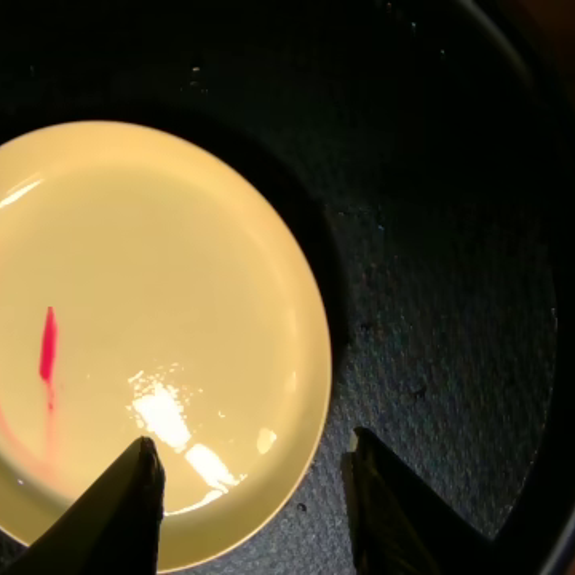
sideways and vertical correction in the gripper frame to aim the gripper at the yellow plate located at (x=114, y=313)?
Left by 2.1 inches and down by 1.2 inches.
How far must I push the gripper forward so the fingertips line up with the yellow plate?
Roughly 4.8 inches.
